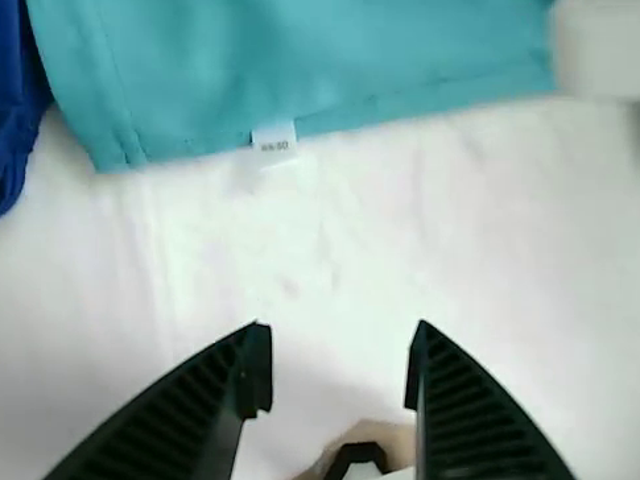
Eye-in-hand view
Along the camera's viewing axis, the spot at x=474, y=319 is 21.9 cm out.
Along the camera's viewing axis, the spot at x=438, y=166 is 20.1 cm out.
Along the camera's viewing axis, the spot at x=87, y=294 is 21.6 cm out.
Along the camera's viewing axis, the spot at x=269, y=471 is 24.2 cm out.
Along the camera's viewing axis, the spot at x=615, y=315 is 21.9 cm out.
